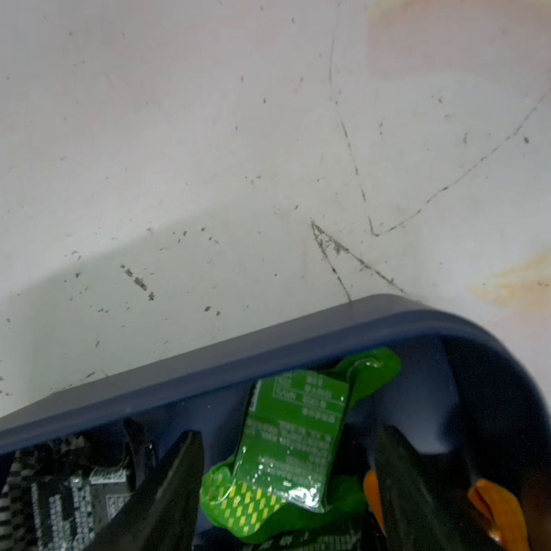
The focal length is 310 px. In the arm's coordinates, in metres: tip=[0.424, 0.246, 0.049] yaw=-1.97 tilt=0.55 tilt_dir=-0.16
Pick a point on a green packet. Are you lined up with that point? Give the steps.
Green packet: pixel (293, 444)
Going straight down, the gripper lands at: (292, 434)
Error right in the picture ~ 0.001 m
Error up in the picture ~ -0.003 m
Picture right, in the arm's axes = (cos(yaw), sin(yaw)) = (cos(-1.97), sin(-1.97)) = (-0.389, -0.921)
Picture up, in the arm's axes = (-sin(yaw), cos(yaw)) = (0.921, -0.389)
Move = error right * picture right + error up * picture up = 0.001 * (-0.389, -0.921) + (-0.003) * (0.921, -0.389) = (-0.003, 0.000) m
Target = tip + move = (0.424, 0.246) + (-0.003, 0.000) = (0.421, 0.246) m
Length of the move = sqrt((-0.003)**2 + 0.000**2) = 0.003 m
Lined up (within 0.02 m)? 0.003 < 0.02, so yes
